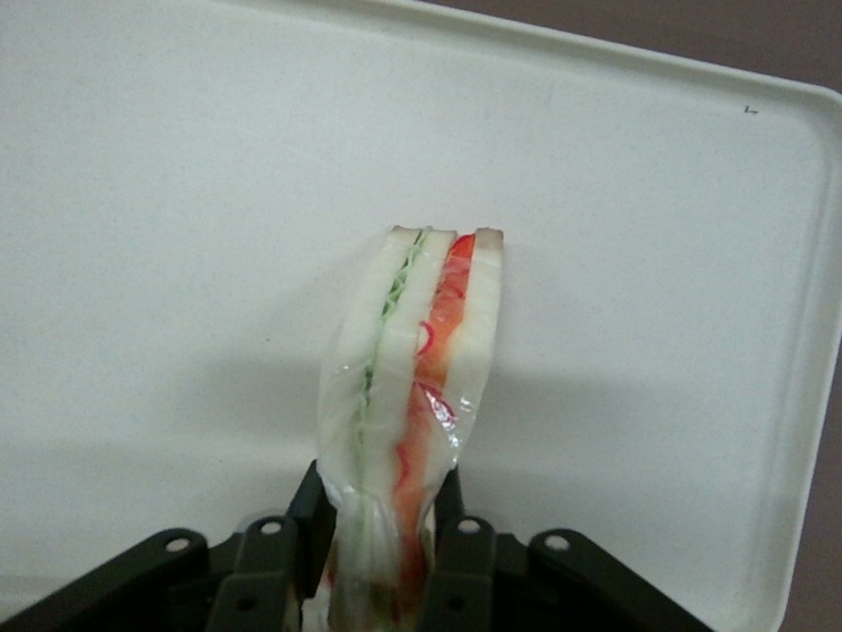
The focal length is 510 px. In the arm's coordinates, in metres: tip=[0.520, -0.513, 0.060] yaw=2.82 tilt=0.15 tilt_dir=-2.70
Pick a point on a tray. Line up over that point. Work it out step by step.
Tray: pixel (212, 161)
Spot straight below the gripper: (386, 486)
Offset right in the picture ≈ -0.064 m
Offset up in the picture ≈ 0.114 m
Picture right, in the arm's axes = (cos(yaw), sin(yaw)) = (cos(2.82), sin(2.82)) = (-0.949, 0.316)
Picture up, in the arm's axes = (-sin(yaw), cos(yaw)) = (-0.316, -0.949)
Move = offset right × picture right + offset up × picture up = -0.064 × (-0.949, 0.316) + 0.114 × (-0.316, -0.949) = (0.025, -0.128) m
New position = tip + move = (0.520, -0.513) + (0.025, -0.128) = (0.545, -0.641) m
Length of the move = √(0.025² + (-0.128)²) = 0.130 m
Lined up already (within 0.02 m)? 0.130 ≥ 0.02, so no
